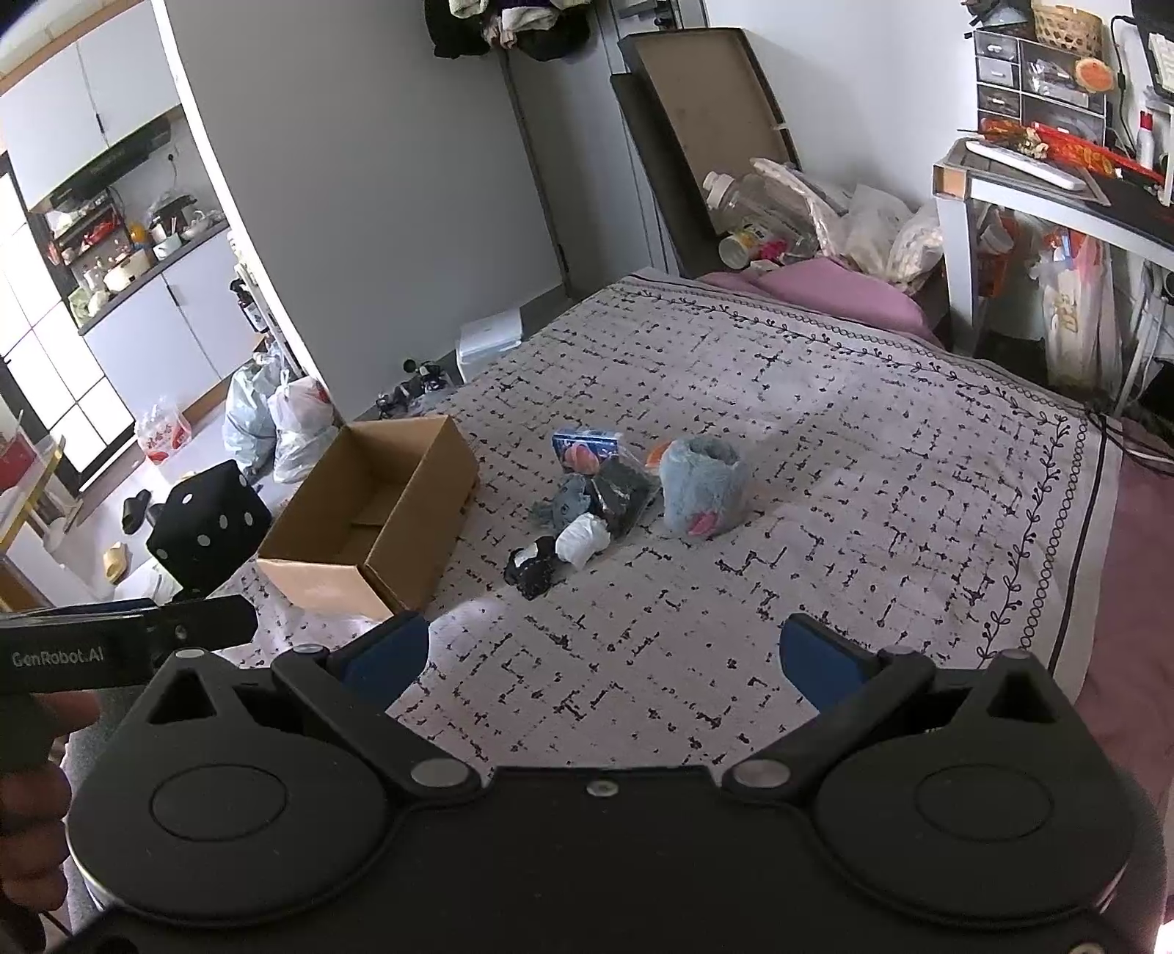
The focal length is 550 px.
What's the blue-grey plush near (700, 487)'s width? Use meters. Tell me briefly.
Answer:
That'd be about 0.072 metres.
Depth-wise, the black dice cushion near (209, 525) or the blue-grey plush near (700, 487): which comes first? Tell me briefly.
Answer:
I'd say the blue-grey plush.
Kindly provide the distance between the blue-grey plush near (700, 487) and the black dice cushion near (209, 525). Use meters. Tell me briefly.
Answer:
They're about 1.267 metres apart.
